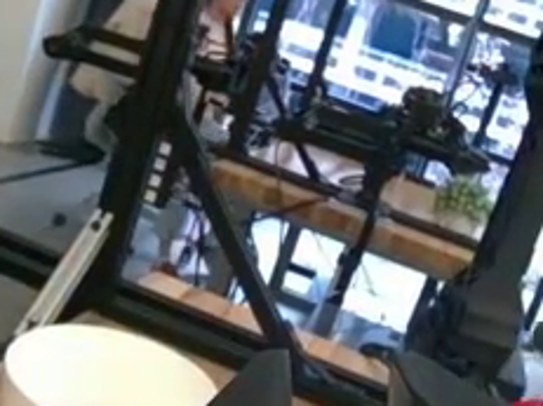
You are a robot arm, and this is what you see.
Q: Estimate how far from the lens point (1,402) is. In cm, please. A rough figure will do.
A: 58 centimeters
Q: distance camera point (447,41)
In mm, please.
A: 4092 millimeters
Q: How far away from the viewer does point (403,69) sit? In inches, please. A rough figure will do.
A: 163 inches
